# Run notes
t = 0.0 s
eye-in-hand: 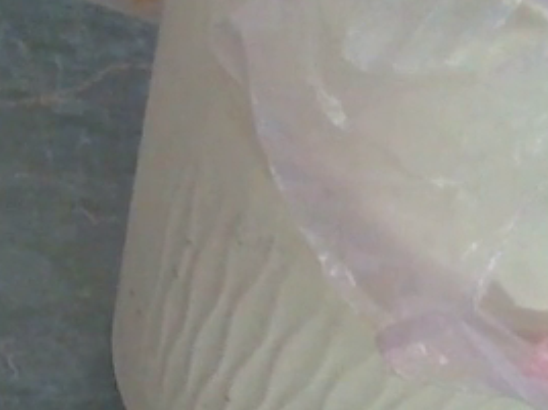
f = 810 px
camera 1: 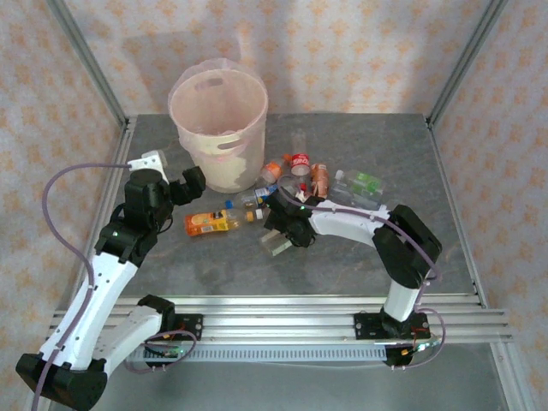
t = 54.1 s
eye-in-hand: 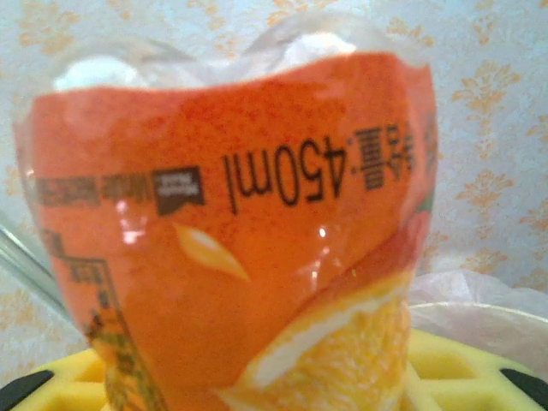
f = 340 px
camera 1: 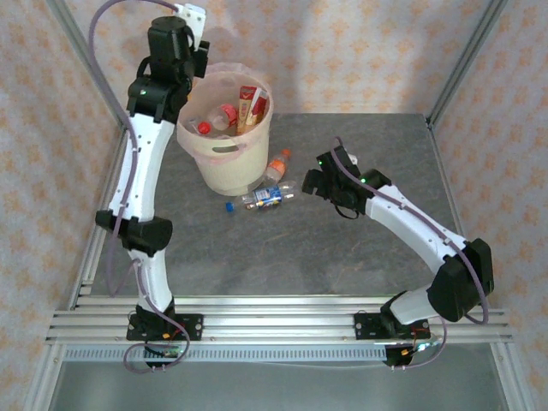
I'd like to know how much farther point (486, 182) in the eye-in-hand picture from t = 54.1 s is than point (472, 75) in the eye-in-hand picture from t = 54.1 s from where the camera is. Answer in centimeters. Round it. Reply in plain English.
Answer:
Around 7 centimetres deeper.
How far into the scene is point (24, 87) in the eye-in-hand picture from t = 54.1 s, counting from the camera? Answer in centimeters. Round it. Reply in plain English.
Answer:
The camera is 32 centimetres from point (24, 87) in the eye-in-hand picture from t = 54.1 s.
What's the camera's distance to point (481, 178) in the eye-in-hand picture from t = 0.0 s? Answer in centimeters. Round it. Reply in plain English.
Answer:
I'd say 17 centimetres.
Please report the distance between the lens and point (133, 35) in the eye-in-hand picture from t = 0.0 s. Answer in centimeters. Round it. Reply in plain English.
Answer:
Estimated at 59 centimetres.
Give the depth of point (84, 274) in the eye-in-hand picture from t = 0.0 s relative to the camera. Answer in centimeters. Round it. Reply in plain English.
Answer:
Its depth is about 44 centimetres.
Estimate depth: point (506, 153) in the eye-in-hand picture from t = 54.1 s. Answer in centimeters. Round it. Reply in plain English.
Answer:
About 35 centimetres.
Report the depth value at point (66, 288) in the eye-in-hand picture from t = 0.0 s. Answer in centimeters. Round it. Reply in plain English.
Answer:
Roughly 43 centimetres.
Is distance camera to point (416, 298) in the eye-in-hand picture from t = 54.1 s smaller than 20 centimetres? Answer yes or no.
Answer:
no
